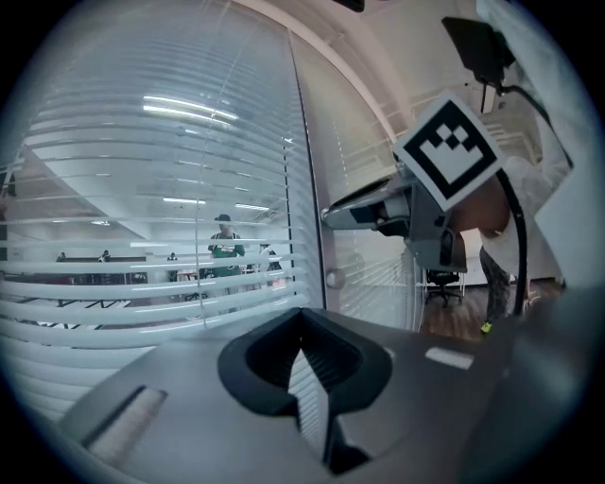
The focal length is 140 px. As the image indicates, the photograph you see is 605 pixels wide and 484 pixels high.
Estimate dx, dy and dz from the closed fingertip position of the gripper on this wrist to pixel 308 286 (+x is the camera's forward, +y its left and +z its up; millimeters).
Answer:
(70, -1, -6)

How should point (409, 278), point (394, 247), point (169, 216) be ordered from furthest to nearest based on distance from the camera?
point (409, 278) → point (394, 247) → point (169, 216)

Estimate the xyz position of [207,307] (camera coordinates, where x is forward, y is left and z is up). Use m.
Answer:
(0.114, 0.090, -0.064)

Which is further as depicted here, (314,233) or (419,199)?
(314,233)

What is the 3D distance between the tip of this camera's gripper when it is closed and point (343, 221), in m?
0.10

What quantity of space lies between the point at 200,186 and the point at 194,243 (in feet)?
0.19

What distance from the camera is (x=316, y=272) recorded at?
0.625 feet

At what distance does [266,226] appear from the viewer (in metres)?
0.17

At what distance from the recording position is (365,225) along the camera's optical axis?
14.0 centimetres

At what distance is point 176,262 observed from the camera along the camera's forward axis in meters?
0.11

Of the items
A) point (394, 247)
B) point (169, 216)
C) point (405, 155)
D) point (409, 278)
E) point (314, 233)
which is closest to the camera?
point (405, 155)

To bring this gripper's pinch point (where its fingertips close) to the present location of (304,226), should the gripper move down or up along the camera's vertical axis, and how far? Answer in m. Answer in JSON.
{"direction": "up", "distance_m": 0.074}

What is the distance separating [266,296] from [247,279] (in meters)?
0.03

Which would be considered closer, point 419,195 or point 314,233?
point 419,195

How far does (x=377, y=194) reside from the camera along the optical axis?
0.11 meters

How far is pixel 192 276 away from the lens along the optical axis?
0.12m

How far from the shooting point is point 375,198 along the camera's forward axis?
0.383 ft

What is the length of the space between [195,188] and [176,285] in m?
0.09

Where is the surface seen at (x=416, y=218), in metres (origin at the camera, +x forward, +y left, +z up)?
(0.098, -0.094, 0.018)

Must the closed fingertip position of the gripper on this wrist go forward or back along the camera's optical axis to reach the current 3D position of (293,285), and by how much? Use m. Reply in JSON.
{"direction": "forward", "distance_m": 0.059}

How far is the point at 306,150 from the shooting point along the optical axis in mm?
212

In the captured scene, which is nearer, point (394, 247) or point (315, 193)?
point (315, 193)

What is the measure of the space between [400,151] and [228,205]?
0.529ft

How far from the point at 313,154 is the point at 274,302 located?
22.5 cm

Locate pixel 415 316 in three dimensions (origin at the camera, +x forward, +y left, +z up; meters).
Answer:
(0.957, -0.984, -0.651)

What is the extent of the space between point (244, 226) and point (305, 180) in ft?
0.38

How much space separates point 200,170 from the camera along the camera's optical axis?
0.12m
